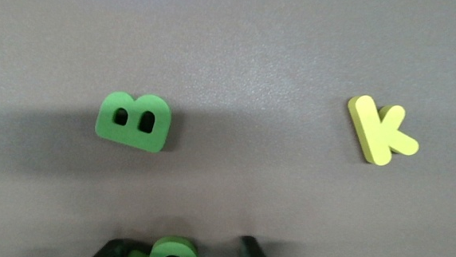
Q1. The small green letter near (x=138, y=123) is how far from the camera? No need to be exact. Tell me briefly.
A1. Looks like 14 centimeters.

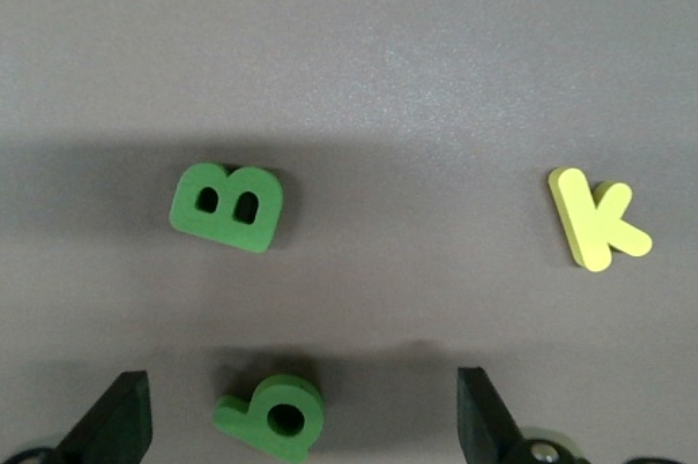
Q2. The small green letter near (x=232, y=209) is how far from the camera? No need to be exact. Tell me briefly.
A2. Looks like 15 centimeters.

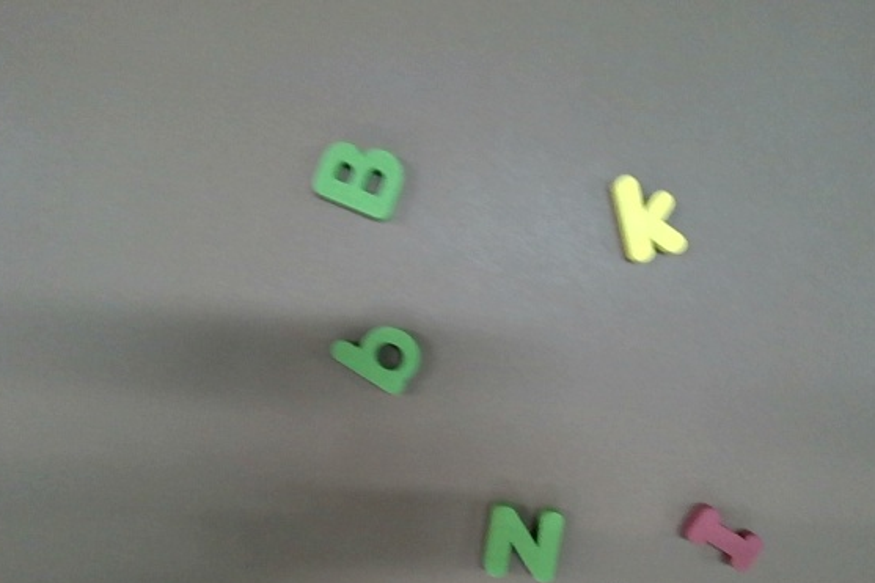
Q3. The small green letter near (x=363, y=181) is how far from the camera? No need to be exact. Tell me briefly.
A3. Looks like 23 centimeters.

